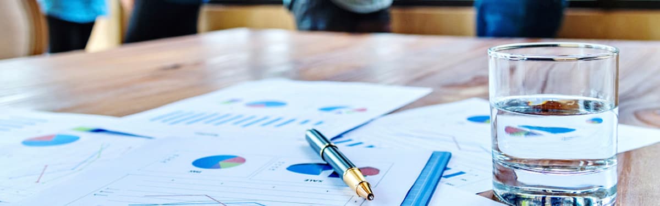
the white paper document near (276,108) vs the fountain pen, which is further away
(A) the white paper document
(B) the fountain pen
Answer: A
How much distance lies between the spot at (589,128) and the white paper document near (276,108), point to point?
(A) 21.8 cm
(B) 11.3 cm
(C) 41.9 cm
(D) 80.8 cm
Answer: C
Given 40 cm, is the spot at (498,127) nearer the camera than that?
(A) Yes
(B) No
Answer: B
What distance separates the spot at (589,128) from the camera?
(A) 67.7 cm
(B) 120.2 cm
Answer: A
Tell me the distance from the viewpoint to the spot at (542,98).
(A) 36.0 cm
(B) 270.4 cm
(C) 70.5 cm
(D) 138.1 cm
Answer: C
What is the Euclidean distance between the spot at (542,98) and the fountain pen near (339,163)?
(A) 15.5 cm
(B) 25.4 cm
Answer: A
